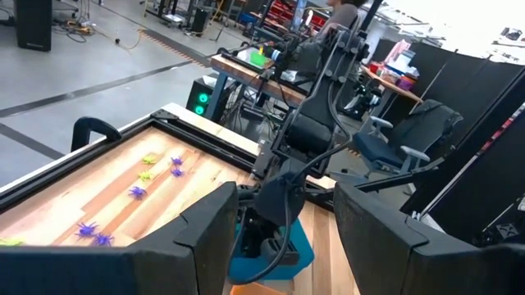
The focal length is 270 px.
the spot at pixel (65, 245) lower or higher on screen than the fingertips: Lower
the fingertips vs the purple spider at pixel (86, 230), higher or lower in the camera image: Higher
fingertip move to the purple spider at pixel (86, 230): Left: 291 mm, down: 206 mm and forward: 248 mm
